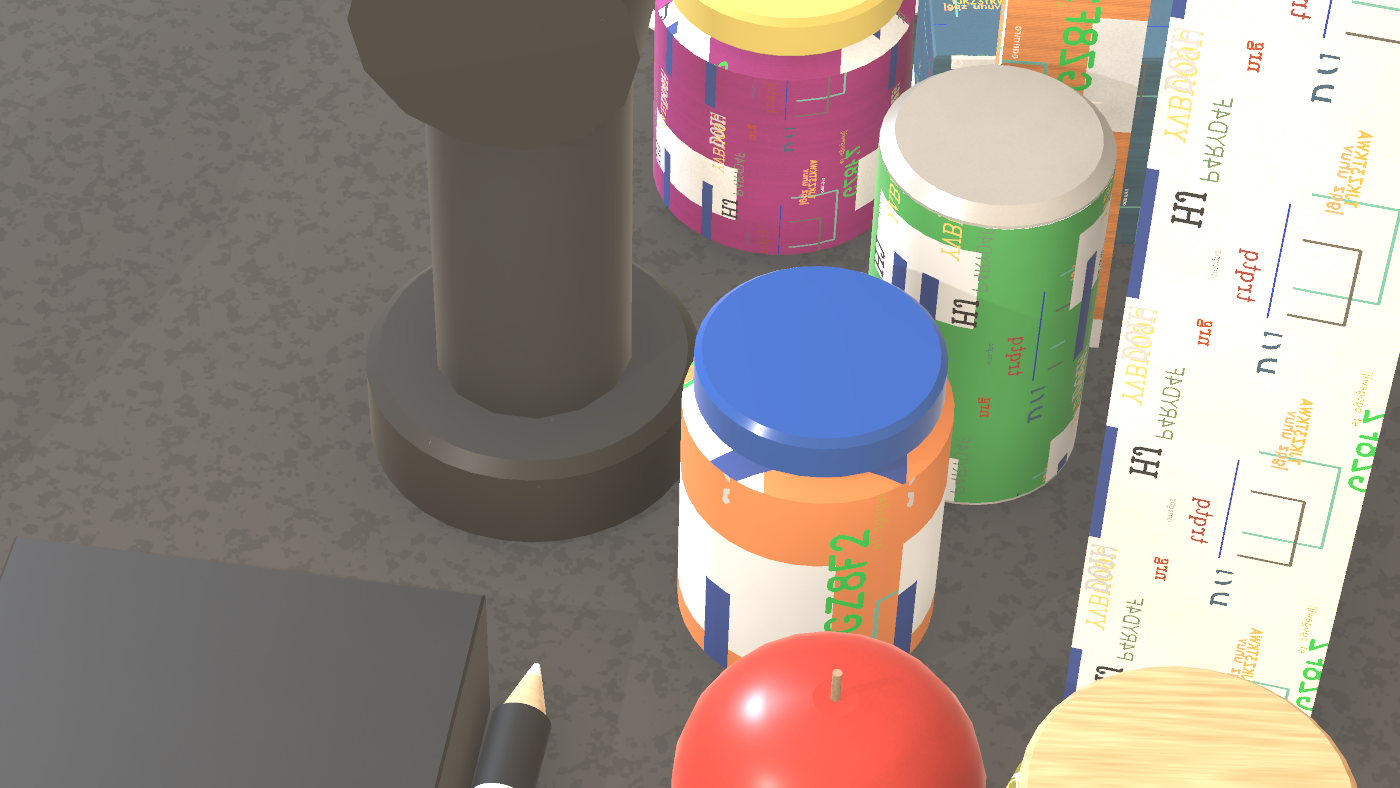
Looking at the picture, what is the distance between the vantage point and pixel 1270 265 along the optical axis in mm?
801

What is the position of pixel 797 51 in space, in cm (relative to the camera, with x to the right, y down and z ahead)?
(2.9, -10.2, 101.6)

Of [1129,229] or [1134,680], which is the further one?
[1129,229]

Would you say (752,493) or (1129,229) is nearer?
(752,493)

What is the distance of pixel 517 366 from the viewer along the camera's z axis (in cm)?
96.8

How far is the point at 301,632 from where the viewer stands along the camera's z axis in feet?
2.974

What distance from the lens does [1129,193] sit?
1.071 metres

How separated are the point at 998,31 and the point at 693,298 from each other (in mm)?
132

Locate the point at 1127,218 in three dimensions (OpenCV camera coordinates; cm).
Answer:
(13.6, -5.6, 107.9)

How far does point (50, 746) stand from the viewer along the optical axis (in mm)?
879

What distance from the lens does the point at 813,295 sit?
919mm

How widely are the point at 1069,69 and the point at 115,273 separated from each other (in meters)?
0.310

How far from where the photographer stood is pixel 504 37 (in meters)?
0.862

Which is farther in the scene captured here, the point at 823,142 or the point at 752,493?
the point at 823,142

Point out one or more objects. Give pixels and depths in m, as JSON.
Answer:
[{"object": "jar", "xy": [812, 463], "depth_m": 0.888}]

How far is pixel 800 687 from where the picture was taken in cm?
86.6

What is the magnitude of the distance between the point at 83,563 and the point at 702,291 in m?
0.237

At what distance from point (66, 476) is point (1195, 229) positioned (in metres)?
0.376
